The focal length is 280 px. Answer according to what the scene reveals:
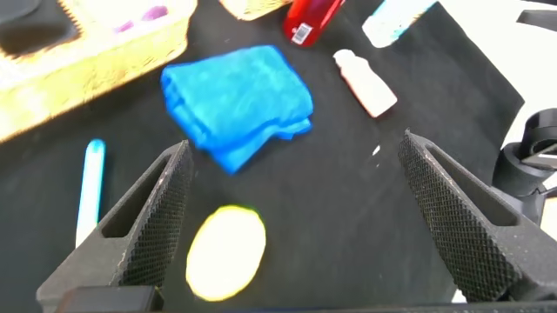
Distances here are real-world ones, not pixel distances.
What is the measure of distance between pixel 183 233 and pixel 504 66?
80.5 cm

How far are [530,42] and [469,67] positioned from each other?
175 millimetres

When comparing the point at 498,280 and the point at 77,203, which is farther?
the point at 77,203

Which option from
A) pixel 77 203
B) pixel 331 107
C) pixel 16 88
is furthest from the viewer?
pixel 331 107

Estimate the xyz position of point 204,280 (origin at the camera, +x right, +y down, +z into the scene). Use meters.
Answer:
(-0.055, 0.102, 0.228)

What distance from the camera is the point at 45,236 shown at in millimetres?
224

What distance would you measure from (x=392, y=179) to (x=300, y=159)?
14.8 centimetres

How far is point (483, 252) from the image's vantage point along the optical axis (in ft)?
0.246

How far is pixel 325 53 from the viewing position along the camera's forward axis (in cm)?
44.7

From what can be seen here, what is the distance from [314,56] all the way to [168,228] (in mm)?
396

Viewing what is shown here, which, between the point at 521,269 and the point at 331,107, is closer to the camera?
the point at 521,269

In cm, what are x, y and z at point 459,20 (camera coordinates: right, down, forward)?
(45.1, -32.7, 67.4)

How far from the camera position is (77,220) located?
0.237 meters

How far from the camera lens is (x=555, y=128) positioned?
1.429ft

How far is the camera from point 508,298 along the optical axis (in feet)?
0.225

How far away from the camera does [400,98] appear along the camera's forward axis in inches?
18.68

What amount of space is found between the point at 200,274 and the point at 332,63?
0.359 m

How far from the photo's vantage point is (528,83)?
0.658m

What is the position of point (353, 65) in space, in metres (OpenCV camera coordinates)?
(0.122, -0.136, 0.424)

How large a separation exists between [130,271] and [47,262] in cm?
20.9

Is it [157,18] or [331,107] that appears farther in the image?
[331,107]

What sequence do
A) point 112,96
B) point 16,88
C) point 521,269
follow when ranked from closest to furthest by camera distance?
point 521,269, point 16,88, point 112,96

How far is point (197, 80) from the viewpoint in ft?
0.960
